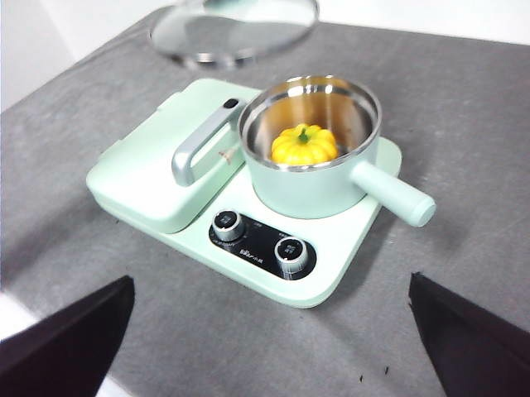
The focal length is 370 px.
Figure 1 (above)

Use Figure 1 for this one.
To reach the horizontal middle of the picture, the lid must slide right.
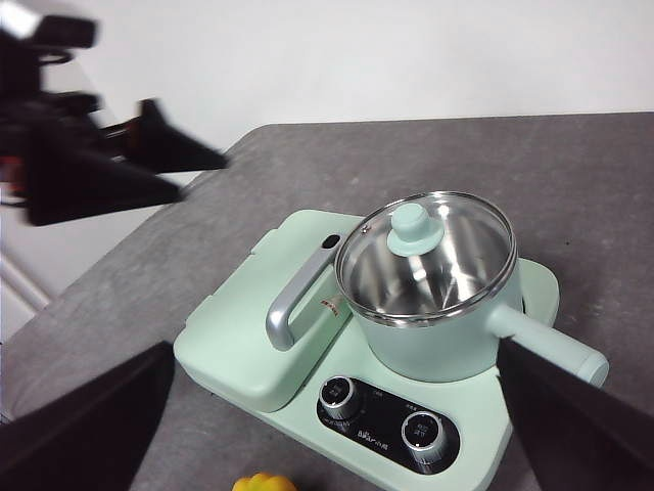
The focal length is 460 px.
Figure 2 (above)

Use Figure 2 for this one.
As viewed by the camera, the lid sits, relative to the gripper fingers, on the right.
